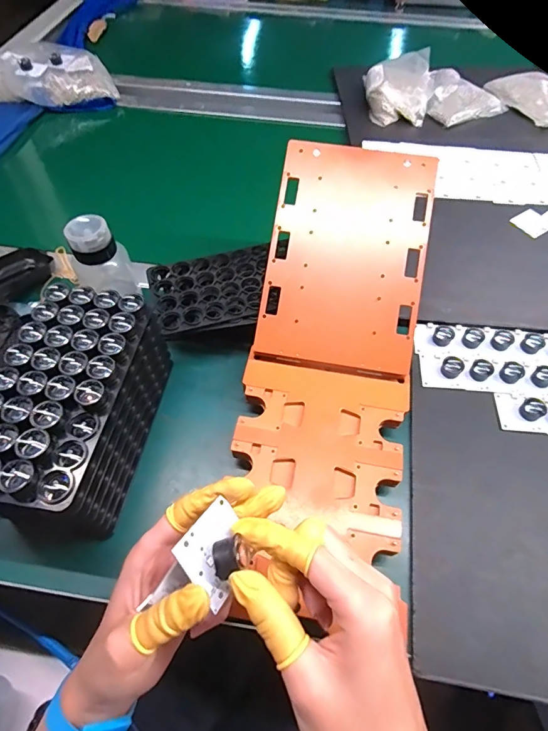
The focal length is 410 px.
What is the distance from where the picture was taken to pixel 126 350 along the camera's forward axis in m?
0.351

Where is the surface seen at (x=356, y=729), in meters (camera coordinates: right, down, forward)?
(0.037, 0.165, 0.185)

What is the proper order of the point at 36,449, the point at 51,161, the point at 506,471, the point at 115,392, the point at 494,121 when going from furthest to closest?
the point at 51,161 > the point at 494,121 > the point at 506,471 > the point at 115,392 > the point at 36,449

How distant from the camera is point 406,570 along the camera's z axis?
359 mm

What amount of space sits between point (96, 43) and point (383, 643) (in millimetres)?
1258

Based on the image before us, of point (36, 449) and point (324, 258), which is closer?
point (36, 449)

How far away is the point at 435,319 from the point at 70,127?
785 millimetres

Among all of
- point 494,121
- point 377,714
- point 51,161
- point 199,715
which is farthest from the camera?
point 51,161

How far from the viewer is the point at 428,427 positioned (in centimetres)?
43.1

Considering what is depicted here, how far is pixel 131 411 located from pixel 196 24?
119.1 centimetres

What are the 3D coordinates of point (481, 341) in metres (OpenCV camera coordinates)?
(0.239, -0.028, 0.469)

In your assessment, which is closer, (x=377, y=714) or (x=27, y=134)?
(x=377, y=714)

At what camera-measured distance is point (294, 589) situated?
23.1 cm

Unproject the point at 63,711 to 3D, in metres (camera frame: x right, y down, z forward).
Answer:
(-0.126, 0.207, 0.244)

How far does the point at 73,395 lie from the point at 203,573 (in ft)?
0.579

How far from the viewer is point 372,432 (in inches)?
15.42

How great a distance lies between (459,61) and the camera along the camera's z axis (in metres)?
1.112

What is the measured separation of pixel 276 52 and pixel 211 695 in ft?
4.659

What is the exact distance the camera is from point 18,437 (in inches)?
11.66

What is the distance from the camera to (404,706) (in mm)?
191

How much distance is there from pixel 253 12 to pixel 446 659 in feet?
4.625

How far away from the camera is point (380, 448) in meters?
0.383

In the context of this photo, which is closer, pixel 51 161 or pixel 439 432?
pixel 439 432
